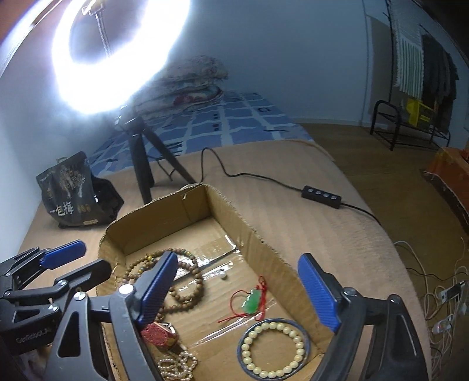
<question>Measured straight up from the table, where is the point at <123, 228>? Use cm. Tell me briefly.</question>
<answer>Its height is 5cm.</answer>
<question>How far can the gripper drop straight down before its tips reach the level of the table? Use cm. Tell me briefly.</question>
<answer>The drop is 8cm.</answer>
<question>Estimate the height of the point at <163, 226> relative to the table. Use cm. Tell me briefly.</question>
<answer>It's 2cm up.</answer>
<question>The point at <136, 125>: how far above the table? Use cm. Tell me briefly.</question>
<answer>Its height is 15cm.</answer>
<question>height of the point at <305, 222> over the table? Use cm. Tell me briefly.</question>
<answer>It's 0cm up.</answer>
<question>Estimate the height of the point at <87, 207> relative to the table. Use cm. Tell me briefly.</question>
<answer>Its height is 5cm.</answer>
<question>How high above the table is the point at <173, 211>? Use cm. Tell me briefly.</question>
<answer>It's 4cm up.</answer>
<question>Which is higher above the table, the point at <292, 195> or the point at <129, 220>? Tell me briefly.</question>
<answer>It's the point at <129, 220>.</answer>
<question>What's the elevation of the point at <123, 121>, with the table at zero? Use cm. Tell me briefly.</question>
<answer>It's 16cm up.</answer>
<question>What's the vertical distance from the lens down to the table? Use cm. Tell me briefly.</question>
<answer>It's 20cm up.</answer>
